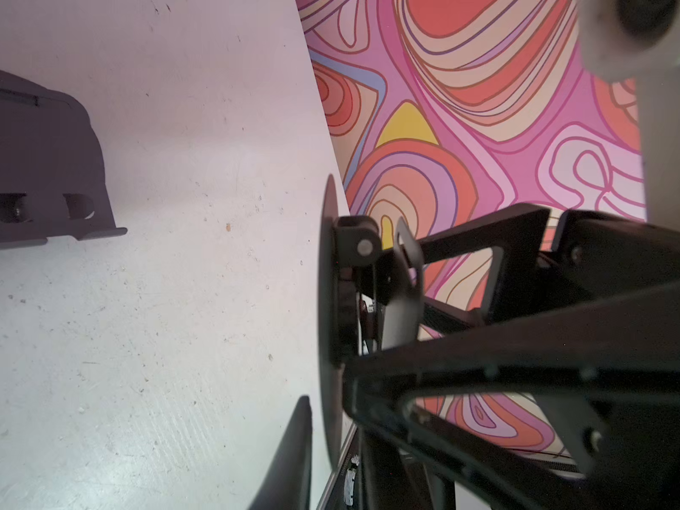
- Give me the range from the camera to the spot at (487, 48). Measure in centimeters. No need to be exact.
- 46 centimeters.
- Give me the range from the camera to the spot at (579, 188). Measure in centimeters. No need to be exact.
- 47 centimeters.
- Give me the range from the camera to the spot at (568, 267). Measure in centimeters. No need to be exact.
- 12 centimeters.
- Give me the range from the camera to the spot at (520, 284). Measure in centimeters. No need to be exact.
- 13 centimeters.
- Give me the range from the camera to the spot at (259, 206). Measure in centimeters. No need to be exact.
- 33 centimeters.
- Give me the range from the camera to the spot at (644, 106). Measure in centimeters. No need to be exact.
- 9 centimeters.
